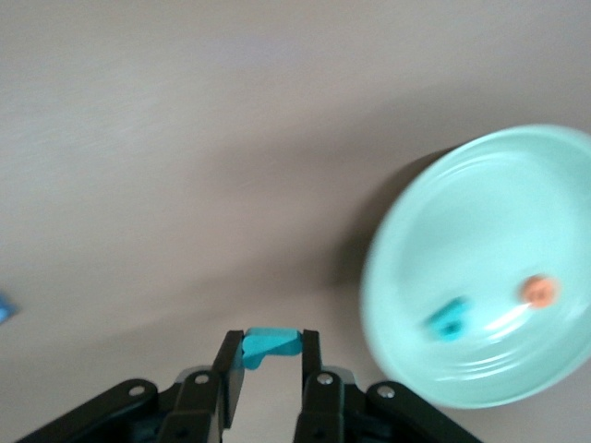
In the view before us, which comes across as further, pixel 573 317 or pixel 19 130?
pixel 573 317

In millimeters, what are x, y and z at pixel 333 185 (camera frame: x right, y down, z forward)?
(23, -24, 231)

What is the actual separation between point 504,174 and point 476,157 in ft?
0.094

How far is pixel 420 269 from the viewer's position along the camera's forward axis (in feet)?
0.810

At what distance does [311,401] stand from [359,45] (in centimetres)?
19.5

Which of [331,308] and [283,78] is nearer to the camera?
[283,78]

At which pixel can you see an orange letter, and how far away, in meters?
(539, 292), 0.264 meters

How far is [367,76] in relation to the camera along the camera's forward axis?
0.218m

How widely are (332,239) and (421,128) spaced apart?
0.092m

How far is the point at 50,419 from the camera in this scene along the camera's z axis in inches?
9.55

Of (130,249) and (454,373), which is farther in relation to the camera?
(454,373)

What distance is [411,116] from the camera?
0.746ft

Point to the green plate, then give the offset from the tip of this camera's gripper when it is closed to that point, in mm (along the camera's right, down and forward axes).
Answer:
[416, 278], offset (93, -21, 84)

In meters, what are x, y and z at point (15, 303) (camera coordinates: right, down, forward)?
(-0.176, 0.050, 0.221)

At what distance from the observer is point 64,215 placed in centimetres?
21.3

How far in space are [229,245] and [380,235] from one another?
9.6cm

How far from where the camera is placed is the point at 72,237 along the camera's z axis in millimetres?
216

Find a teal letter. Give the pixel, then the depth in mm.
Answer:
(270, 342), 152 mm

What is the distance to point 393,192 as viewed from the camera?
0.779 feet

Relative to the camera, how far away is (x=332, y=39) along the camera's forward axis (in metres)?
0.210
